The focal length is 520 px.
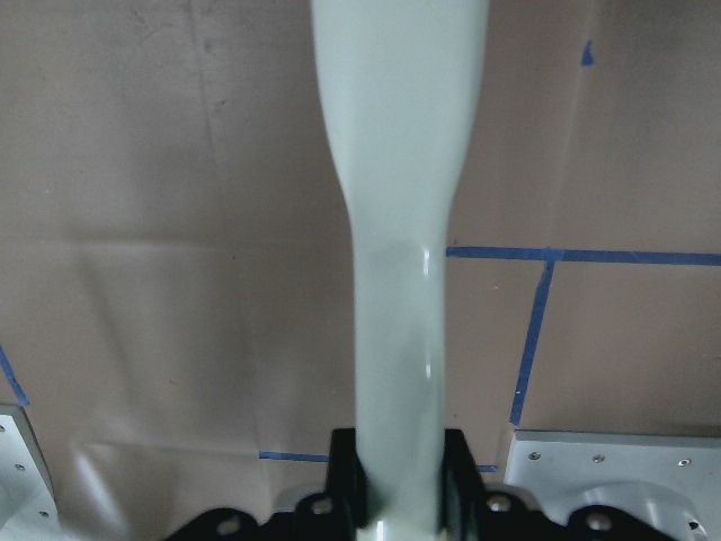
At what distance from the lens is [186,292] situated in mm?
417

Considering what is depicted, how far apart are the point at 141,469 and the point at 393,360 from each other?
19.42 inches

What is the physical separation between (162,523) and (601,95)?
0.591 meters

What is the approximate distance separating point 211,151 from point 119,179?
0.073m

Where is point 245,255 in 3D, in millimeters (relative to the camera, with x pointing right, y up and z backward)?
(-90, 13, -395)

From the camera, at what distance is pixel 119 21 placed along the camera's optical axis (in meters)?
0.319

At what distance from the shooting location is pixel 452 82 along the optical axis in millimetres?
117

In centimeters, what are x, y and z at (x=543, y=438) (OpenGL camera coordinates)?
(16.1, -14.8, -46.6)

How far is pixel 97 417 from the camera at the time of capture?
497 mm

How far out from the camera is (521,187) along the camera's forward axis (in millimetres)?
353

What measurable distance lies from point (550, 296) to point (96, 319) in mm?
368

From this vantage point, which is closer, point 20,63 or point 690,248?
point 20,63

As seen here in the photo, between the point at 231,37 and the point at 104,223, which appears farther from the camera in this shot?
the point at 104,223

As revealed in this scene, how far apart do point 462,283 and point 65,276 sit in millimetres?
314

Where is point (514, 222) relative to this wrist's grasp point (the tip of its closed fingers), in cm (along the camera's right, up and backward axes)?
(9.3, 9.3, -20.6)

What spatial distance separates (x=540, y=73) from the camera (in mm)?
316

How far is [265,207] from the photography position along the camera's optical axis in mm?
374

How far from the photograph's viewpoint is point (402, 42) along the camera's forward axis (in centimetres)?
11.2

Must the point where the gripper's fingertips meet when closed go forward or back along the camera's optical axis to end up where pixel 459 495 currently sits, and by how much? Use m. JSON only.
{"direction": "back", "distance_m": 0.036}

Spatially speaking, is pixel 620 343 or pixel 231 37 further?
pixel 620 343

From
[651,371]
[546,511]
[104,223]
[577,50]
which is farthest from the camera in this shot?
[546,511]

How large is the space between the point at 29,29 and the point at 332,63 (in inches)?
12.01

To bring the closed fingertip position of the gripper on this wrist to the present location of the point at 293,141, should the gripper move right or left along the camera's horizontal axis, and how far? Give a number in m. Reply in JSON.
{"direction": "left", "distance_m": 0.059}

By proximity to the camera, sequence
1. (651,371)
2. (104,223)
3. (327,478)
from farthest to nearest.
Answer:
(651,371) → (104,223) → (327,478)

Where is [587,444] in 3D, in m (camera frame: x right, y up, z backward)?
(0.199, -0.152, -0.463)

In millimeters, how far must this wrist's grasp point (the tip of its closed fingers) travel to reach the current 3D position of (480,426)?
330

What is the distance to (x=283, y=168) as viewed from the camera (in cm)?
35.8
